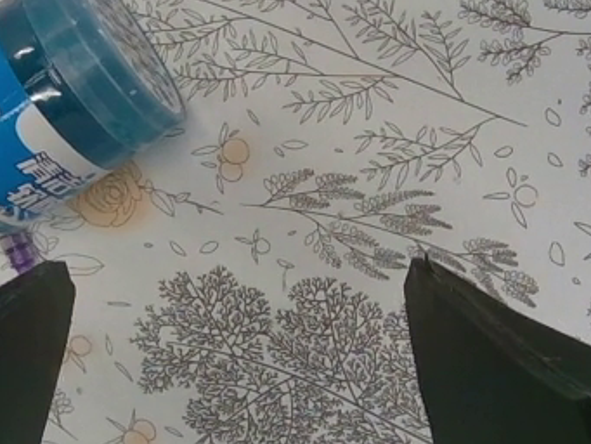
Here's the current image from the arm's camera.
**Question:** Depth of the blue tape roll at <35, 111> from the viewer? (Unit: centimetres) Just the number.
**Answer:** 18.8

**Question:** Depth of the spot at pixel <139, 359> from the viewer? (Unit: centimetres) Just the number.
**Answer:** 26.4

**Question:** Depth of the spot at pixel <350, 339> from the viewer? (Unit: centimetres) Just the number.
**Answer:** 26.1

